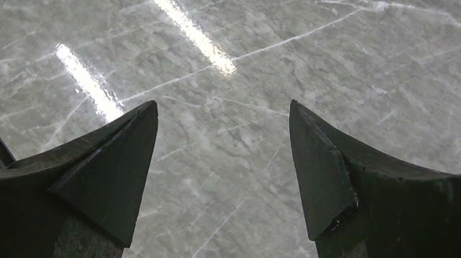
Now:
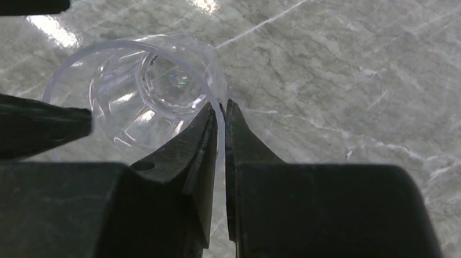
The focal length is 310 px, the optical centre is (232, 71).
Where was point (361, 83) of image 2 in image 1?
[372, 99]
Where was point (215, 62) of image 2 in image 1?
[246, 65]
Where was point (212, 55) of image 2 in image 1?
[244, 60]
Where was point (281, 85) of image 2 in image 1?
[301, 93]
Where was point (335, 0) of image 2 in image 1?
[353, 28]
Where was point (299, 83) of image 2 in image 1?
[317, 93]
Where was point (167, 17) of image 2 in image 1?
[210, 25]
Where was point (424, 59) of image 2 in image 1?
[429, 86]
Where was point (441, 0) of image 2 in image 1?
[443, 38]
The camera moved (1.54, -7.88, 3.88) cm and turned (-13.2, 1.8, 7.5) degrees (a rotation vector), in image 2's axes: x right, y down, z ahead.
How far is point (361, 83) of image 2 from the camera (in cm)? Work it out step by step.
In image 1: (372, 99)
Lens distortion: small
Corrected for the turn = (372, 99) rotated by (13.2, -1.8, -7.5) degrees = (360, 10)
Parallax in y = 10 - 83 = -73 px
Pixels from centre = 10 - 71 = -61 px
Depth = (focal length * move down - pixels from centre * move ahead) / parallax = (310 * (-7.88) - (-61) * 3.88) / (-73) = (-2442.8 - (-236.68)) / (-73) = -2206.12 / (-73) = 30.2 cm
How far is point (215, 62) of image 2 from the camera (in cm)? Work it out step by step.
In image 1: (246, 65)
Lens distortion: small
Corrected for the turn = (246, 65) rotated by (13.2, -1.8, -7.5) degrees = (231, -9)
Parallax in y = -9 - 62 = -71 px
Pixels from centre = -9 - 71 = -80 px
Depth = (focal length * move down - pixels from centre * move ahead) / parallax = (310 * (-7.88) - (-80) * 3.88) / (-71) = (-2442.8 - (-310.4)) / (-71) = -2132.4 / (-71) = 30.0 cm
